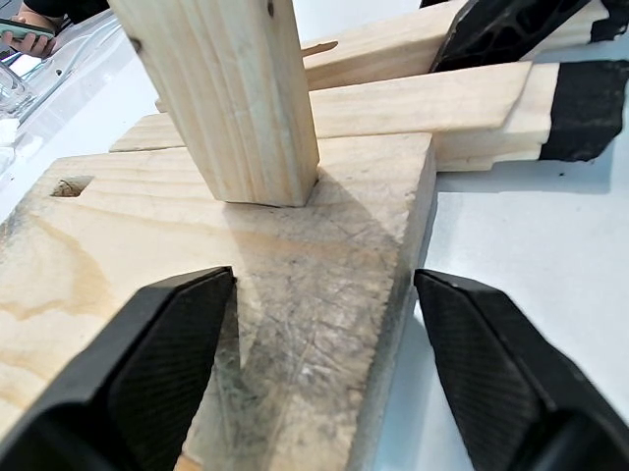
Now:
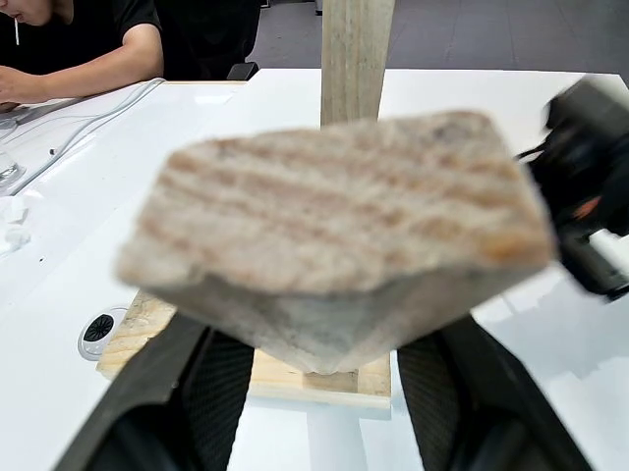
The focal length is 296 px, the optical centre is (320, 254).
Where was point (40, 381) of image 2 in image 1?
out of view
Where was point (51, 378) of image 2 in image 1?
out of view
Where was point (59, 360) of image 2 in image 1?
out of view
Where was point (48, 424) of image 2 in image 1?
out of view
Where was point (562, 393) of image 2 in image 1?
out of view
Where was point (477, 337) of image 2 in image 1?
on the gripper
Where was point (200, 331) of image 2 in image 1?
on the gripper
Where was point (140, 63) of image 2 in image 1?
out of view
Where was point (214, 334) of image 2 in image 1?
on the gripper
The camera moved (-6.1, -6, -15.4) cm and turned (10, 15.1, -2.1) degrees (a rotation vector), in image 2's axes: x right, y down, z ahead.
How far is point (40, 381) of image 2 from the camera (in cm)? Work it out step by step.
In image 1: out of view, so can't triangulate
Depth by eye ≈ 25.2 cm
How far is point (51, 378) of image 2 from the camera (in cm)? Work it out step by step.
In image 1: out of view, so can't triangulate
Depth by eye ≈ 25.3 cm
